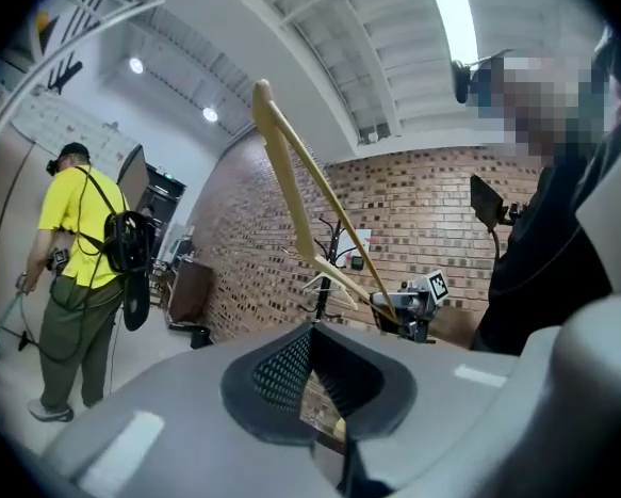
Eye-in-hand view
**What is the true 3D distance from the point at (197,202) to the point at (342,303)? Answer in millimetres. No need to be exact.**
5645 mm

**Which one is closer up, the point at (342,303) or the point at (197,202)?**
the point at (342,303)

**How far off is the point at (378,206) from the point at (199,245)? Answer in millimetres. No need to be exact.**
3496 mm

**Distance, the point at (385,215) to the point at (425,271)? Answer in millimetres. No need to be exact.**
491 mm

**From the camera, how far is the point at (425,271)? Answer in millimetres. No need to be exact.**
868 mm

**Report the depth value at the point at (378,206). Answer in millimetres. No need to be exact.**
1177 mm

